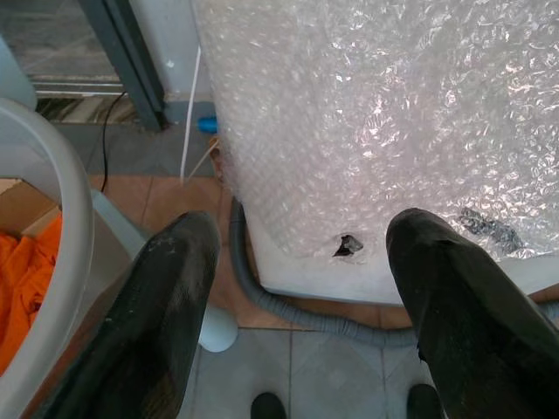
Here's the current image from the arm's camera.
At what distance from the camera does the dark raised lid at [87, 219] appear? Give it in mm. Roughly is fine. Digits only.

no dark raised lid visible

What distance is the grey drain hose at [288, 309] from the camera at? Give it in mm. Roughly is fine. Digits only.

753

